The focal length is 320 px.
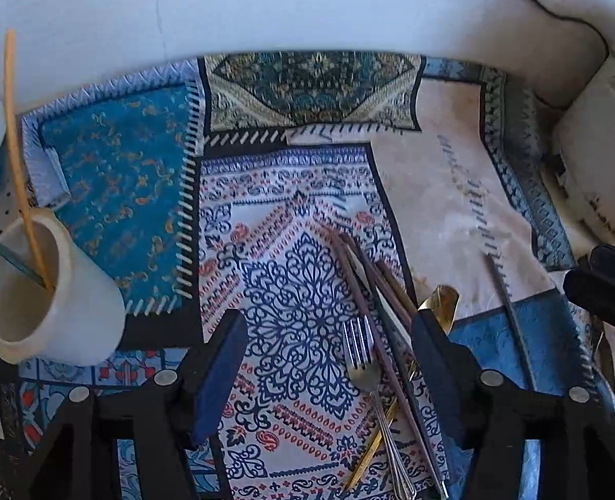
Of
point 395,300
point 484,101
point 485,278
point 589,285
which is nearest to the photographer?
point 589,285

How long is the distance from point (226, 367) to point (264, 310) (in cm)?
14.3

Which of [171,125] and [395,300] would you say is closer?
[395,300]

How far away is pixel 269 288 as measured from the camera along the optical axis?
0.808 ft

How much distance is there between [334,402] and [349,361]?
34 mm

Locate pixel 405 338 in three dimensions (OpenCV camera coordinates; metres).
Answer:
(0.077, 0.071, 0.237)

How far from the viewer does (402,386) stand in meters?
0.22

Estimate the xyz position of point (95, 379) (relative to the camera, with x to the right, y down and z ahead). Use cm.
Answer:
(-17.0, 10.5, 19.7)

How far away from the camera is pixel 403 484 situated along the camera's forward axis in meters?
0.19

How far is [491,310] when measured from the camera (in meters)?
0.25

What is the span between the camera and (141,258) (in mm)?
243

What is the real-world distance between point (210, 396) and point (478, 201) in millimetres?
312

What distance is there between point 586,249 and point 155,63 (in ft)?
1.87

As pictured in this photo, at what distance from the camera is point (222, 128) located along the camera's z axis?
308 millimetres

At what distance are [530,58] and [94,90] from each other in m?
0.53

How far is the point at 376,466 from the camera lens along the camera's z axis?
0.640 feet

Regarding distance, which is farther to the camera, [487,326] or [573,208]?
[573,208]

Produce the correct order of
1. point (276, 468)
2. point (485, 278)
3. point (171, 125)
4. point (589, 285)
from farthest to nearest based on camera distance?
point (171, 125) → point (485, 278) → point (276, 468) → point (589, 285)

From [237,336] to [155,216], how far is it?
197 mm

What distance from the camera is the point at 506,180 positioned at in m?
0.33

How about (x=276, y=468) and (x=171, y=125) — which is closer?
(x=276, y=468)

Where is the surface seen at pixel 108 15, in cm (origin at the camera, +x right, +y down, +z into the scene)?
(-20.3, -22.4, 20.2)

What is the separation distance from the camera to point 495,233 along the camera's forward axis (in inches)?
11.33
